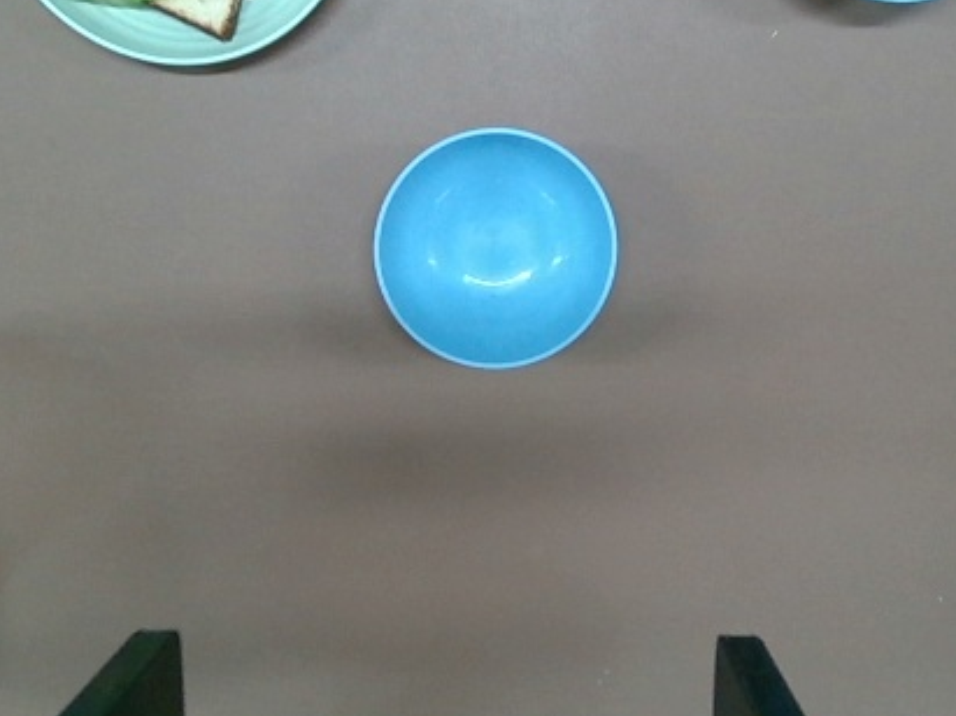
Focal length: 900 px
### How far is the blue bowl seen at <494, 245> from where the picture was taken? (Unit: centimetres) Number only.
54

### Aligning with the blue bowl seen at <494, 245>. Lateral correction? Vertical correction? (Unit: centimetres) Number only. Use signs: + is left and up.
[0, 7]

